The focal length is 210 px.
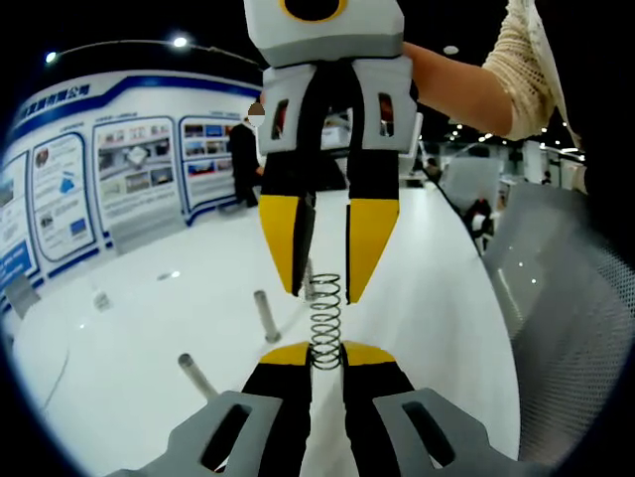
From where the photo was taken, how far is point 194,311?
0.832 feet

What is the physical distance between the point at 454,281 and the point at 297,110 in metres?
0.291

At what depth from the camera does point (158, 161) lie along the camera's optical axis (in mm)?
1513

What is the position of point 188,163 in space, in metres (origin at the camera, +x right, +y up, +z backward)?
(-1.437, 0.864, -1.829)

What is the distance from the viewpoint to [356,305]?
0.810ft

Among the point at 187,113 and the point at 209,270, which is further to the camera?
the point at 187,113

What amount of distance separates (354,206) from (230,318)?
9.08 inches

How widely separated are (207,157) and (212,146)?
6.14 inches

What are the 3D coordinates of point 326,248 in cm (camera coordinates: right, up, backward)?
(1.2, -1.1, -44.6)

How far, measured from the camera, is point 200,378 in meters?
0.109

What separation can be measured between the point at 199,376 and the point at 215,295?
0.674 feet

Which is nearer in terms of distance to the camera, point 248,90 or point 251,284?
point 251,284

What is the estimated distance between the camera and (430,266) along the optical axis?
1.025 feet

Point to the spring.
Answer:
[325, 317]

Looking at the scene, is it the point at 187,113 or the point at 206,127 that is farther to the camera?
the point at 206,127

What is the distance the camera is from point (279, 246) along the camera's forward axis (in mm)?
94

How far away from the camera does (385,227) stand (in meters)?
0.081

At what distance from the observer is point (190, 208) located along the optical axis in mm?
1931
